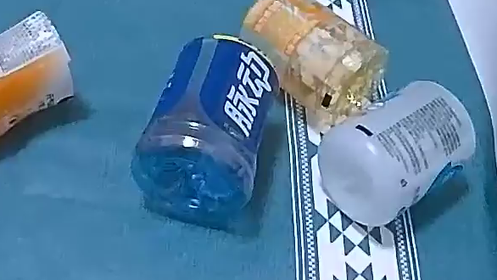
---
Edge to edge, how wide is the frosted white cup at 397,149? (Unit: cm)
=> About 5.5cm
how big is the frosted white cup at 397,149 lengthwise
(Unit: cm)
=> About 9.4cm
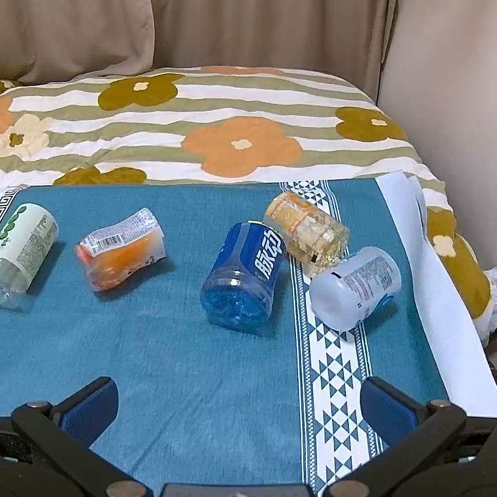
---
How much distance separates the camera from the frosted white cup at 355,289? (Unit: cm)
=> About 32.4cm
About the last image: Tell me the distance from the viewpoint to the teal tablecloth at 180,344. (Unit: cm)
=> About 35.3cm
